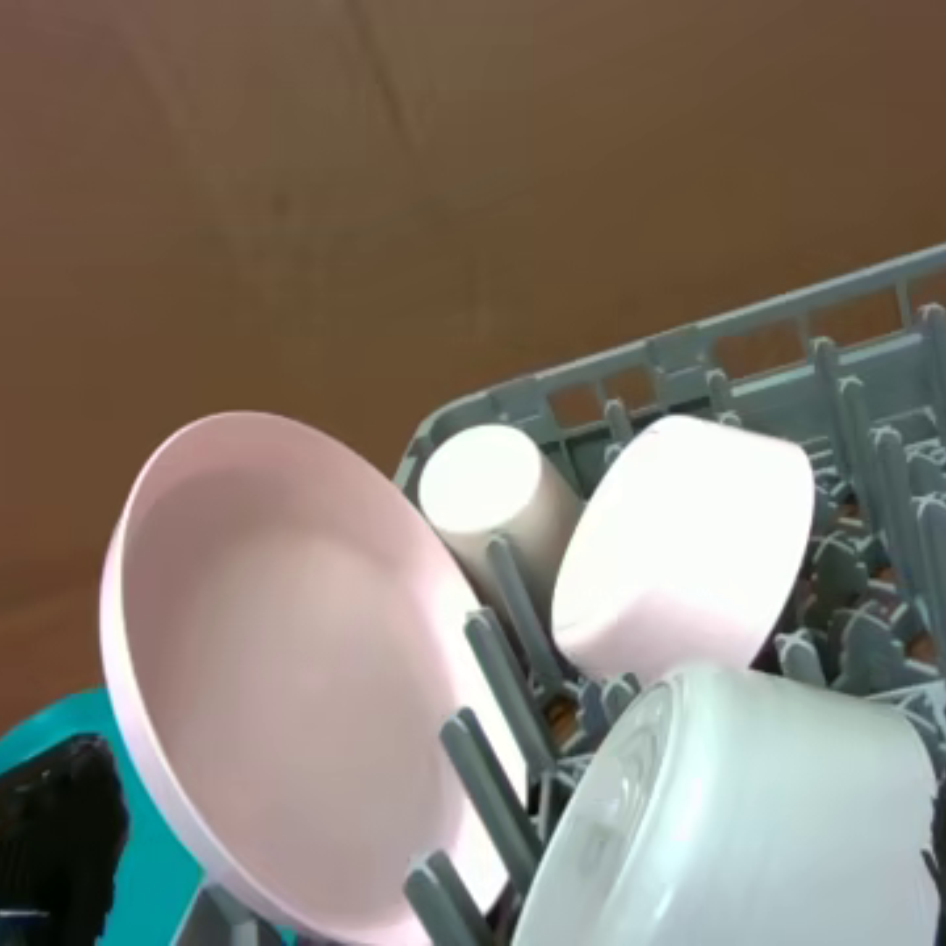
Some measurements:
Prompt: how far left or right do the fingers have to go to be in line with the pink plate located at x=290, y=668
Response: left: 8.4 centimeters

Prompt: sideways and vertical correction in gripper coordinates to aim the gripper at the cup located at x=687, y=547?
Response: right: 5.1 centimeters / down: 6.7 centimeters

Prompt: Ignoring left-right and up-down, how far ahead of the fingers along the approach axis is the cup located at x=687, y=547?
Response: 17.0 centimeters

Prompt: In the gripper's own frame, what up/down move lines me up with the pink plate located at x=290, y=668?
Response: down: 11.6 centimeters

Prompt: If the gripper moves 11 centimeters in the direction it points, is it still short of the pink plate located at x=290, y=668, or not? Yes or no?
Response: yes

